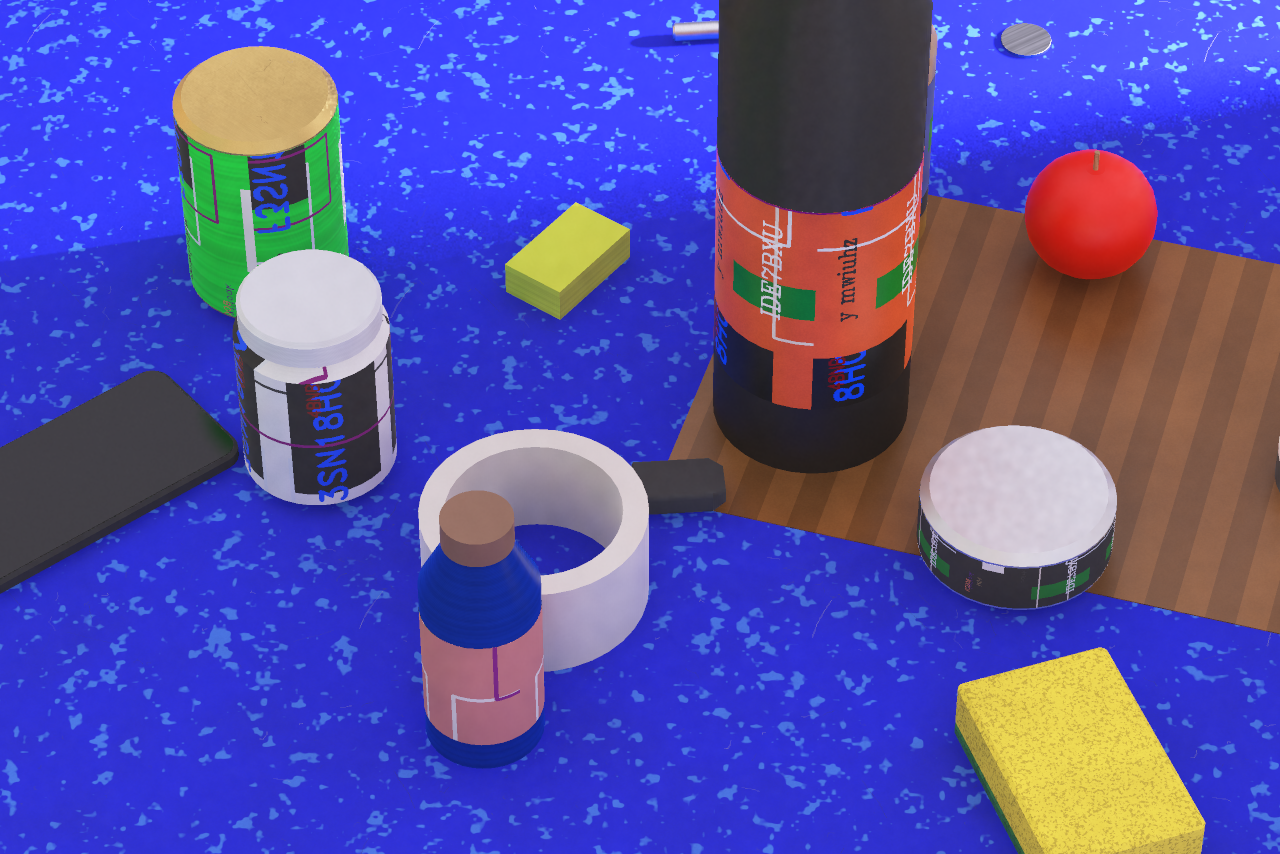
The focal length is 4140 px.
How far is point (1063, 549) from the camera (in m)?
1.756
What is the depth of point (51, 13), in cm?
206.6
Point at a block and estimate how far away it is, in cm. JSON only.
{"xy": [567, 260], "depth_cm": 191.1}
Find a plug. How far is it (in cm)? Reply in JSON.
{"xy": [682, 485], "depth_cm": 181.4}
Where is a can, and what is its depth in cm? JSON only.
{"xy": [1016, 517], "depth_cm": 176.8}
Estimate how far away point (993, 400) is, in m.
1.869
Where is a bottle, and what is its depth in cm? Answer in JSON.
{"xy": [481, 636], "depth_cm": 165.9}
